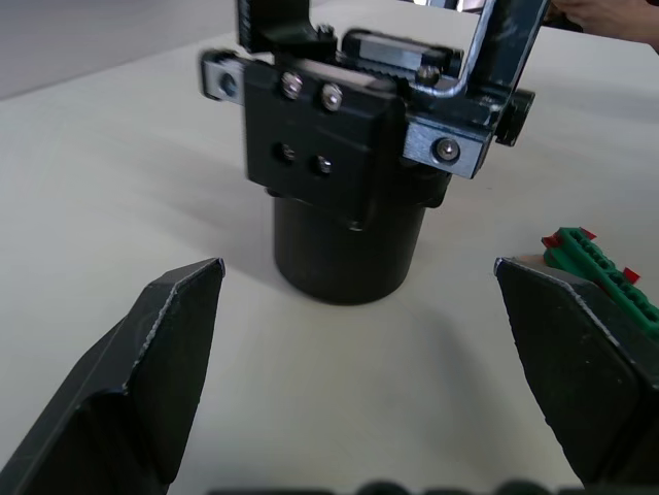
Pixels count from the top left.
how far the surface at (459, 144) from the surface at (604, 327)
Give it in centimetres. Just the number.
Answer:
4.2
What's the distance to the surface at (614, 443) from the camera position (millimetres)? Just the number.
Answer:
61
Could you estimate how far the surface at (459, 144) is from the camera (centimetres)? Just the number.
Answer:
8.2
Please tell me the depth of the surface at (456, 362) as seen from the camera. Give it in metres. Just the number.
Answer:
0.113
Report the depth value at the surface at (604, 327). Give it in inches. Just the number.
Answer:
2.5
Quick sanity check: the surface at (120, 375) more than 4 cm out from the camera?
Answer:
yes
